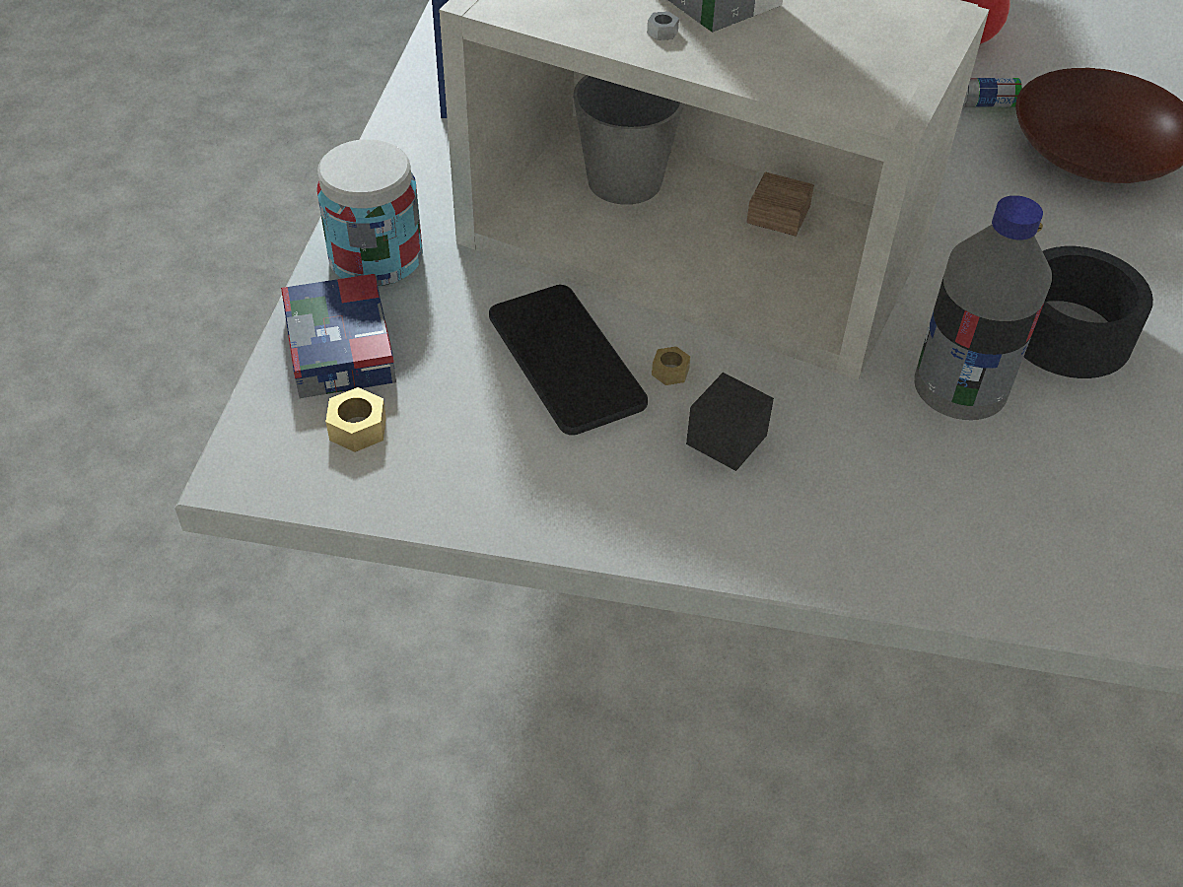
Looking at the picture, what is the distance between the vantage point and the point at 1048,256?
1019mm

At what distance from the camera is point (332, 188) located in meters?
0.984

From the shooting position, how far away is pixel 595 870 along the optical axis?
5.130 ft

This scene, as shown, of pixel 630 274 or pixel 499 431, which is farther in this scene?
pixel 630 274

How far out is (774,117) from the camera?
0.866 m

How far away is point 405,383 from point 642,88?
10.85 inches

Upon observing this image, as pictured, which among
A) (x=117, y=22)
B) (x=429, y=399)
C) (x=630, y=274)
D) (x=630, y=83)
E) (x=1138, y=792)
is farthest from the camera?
(x=117, y=22)

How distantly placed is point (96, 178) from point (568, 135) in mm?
1542

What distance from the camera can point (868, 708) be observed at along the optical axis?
1.716 m

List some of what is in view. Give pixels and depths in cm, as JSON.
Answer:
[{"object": "nut", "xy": [662, 26], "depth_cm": 90.1}, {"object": "box", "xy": [337, 336], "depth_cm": 97.2}]

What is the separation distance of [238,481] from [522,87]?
0.392 meters

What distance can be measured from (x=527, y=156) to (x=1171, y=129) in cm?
58.0

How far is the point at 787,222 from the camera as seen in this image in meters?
1.067

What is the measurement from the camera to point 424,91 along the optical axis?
1.230 metres

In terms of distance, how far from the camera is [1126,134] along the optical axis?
1.201 m

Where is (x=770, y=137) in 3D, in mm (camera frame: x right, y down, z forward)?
(149, -255, 1101)

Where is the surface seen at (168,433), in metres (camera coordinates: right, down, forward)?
(-0.643, -0.016, 2.003)
